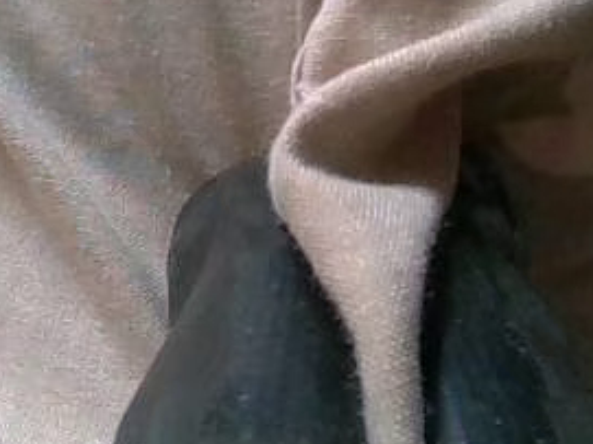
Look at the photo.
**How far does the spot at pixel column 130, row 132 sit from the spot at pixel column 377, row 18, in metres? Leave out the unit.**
0.039

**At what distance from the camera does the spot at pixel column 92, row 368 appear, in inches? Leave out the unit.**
4.0

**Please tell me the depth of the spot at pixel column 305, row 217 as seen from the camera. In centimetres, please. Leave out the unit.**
6.4

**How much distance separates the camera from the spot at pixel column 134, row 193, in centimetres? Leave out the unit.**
9.8

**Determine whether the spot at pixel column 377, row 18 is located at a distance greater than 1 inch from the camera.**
Yep.

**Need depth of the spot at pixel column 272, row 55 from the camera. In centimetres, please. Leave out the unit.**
9.3

